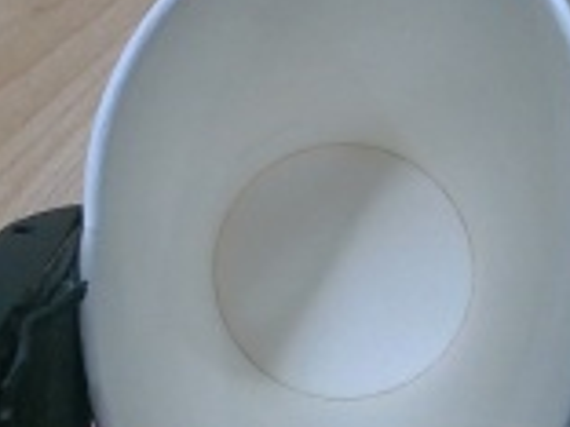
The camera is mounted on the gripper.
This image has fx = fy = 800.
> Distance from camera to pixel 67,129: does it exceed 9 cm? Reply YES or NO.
YES
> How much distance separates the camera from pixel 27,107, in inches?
I'd say 7.8 in.
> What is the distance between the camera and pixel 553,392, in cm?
It's about 9.6 cm away.
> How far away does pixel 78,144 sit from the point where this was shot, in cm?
It's about 19.5 cm away.
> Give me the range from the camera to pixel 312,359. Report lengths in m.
I'd estimate 0.148 m.
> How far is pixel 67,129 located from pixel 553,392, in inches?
I get 5.5 in.
